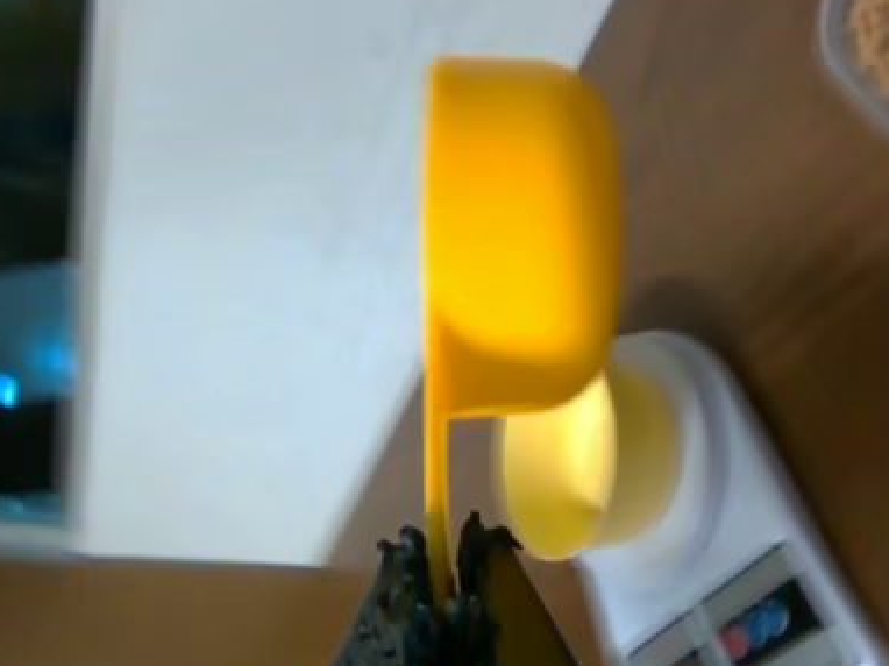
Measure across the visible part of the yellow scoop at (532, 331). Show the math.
Physical span ≈ 2.5 cm
Endpoints: (427, 331), (613, 331)
Span in pixels = 613 - 427 = 186 px
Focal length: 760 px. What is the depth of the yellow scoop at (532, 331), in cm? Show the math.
Distance from the camera = focal length × physical span / span in pixels = 760 × 2.5 / 186 = 10.2 cm
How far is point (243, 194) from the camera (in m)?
0.674
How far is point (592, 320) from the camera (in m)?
0.099
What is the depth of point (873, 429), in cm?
32.2
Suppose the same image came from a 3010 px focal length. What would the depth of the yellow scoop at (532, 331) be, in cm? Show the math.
Distance from the camera = focal length × physical span / span in pixels = 3010 × 2.5 / 186 = 40.5 cm
